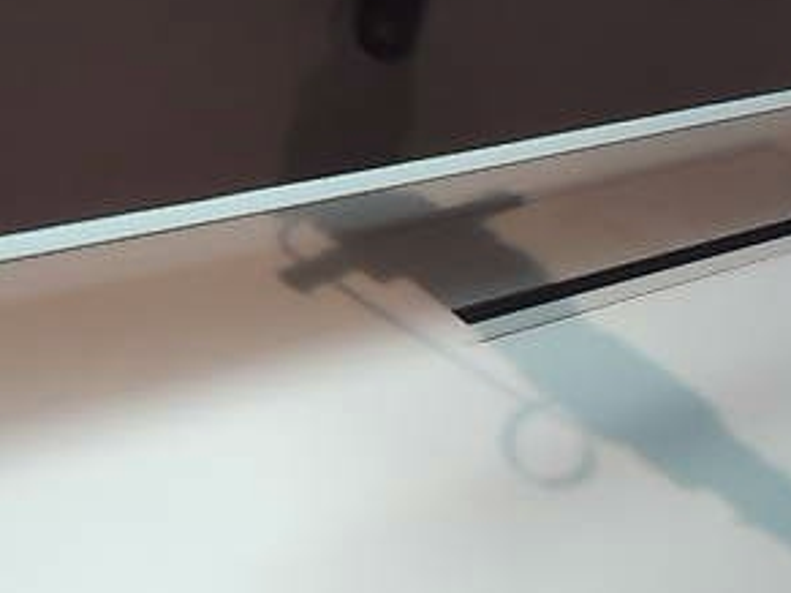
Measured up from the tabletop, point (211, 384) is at 0 cm.
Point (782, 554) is 0 cm above the tabletop.
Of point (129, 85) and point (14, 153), point (129, 85) is higher.
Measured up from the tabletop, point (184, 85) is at 9 cm.
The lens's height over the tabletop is 33 cm.
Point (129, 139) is 6 cm above the tabletop.
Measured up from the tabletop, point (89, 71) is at 10 cm.
